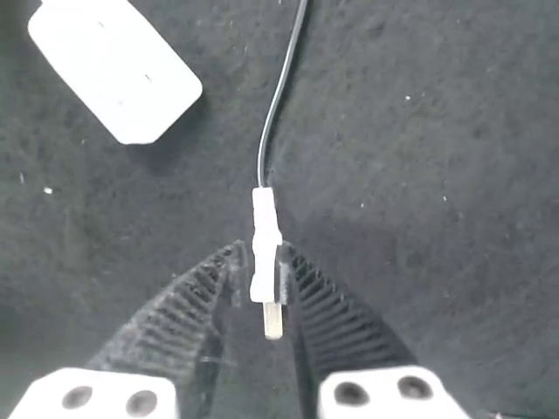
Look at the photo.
The photo places the loose two-prong plug near column 264, row 249 at a depth of 12.5 cm.
The photo places the white outlet block near column 113, row 69 at a depth of 12.2 cm.
The photo places the point at column 146, row 163 at a depth of 14.9 cm.
The photo places the point at column 122, row 338 at a depth of 8.7 cm.
The photo places the point at column 18, row 179 at a depth of 15.2 cm.
The photo places the point at column 89, row 157 at a depth of 14.9 cm.
The point at column 531, row 107 and the point at column 382, row 359 differ in depth, and the closer of them is the point at column 382, row 359.
Seen from the camera, the point at column 147, row 93 lies at a depth of 12.3 cm.
